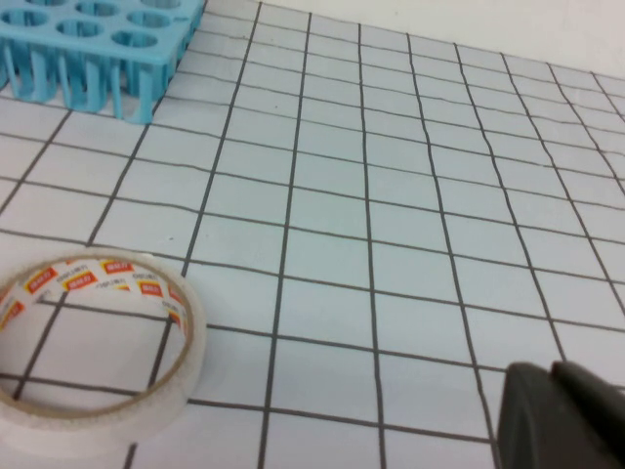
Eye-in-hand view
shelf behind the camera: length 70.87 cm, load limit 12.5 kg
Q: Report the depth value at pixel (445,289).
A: 34.0cm
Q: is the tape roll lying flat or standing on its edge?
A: lying flat
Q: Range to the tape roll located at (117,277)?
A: 28.1cm
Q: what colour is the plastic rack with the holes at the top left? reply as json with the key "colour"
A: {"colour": "blue"}
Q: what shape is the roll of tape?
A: it's a round ring with an open middle.
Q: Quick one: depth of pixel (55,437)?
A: 22.0cm
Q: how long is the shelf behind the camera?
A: the shelf behind the camera is 70.87 cm long.
